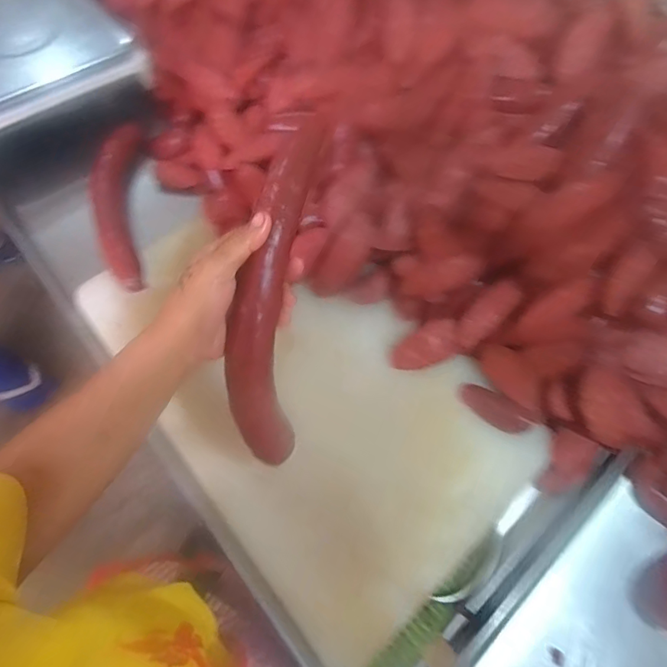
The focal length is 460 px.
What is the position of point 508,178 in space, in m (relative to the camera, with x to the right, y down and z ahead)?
(0.170, -0.158, 0.476)

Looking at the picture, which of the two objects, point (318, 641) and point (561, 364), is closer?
point (318, 641)

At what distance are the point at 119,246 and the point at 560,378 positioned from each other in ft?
1.539

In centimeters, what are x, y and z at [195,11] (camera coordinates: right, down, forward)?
(-18.3, -42.7, 55.6)

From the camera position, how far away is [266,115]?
1.831 feet

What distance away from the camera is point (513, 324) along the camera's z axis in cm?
48.9

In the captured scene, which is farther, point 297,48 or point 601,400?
point 297,48

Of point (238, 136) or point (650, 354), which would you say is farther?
point (238, 136)

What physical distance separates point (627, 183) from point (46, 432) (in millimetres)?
520

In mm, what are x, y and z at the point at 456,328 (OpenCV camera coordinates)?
(122, -9, 501)

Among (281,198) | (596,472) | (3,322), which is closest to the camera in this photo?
(281,198)

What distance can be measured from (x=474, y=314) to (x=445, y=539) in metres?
0.212

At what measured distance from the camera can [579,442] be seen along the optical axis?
492 mm

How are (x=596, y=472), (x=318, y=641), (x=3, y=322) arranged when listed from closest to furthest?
(x=318, y=641) → (x=596, y=472) → (x=3, y=322)

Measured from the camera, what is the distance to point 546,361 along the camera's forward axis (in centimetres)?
49.4

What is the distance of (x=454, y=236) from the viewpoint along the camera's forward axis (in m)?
0.493

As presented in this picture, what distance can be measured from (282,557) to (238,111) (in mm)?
503

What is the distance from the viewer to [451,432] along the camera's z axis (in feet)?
1.597

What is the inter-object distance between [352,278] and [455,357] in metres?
0.134

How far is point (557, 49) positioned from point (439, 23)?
0.124m

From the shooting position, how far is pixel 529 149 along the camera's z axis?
47.9 centimetres

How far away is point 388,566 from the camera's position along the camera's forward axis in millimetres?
438

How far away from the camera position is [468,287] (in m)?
0.511
